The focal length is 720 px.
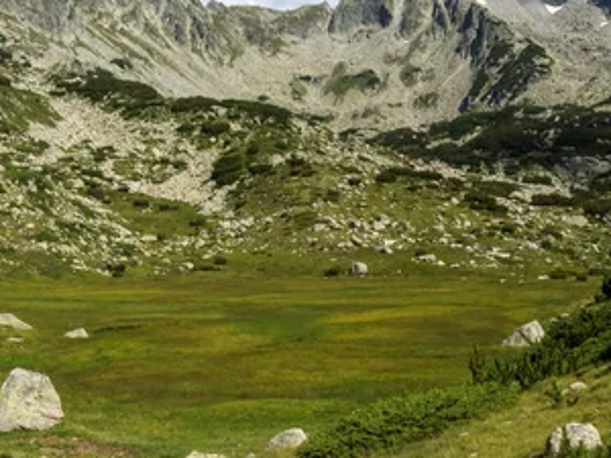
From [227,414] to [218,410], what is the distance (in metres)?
0.83

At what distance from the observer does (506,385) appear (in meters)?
29.2

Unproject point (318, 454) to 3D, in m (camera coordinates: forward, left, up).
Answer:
(24.86, -0.46, -7.69)

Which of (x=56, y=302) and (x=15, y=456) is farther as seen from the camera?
(x=56, y=302)

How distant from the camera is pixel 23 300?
71.4m

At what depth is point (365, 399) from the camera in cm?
3783

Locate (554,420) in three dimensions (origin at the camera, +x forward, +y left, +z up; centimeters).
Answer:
(2203, -761, -582)

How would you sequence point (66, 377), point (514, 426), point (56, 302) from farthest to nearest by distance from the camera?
point (56, 302) > point (66, 377) > point (514, 426)

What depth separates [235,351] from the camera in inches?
1992

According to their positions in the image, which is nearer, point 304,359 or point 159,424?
point 159,424

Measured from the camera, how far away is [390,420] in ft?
86.5

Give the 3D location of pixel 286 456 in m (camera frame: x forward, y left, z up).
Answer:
(26.61, 0.69, -8.30)

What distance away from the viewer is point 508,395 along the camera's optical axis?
1088 inches

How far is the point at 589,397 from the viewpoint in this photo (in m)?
23.4

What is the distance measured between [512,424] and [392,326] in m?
33.8

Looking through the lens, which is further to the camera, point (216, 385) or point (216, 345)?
point (216, 345)

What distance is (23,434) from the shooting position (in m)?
32.4

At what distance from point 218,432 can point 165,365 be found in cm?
1322

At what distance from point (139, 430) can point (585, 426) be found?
2362 cm

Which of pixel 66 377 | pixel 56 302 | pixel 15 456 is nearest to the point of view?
pixel 15 456

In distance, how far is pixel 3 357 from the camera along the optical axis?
4711 centimetres

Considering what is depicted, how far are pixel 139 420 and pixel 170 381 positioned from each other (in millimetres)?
6112

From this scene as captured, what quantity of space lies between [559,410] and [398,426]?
5.56m
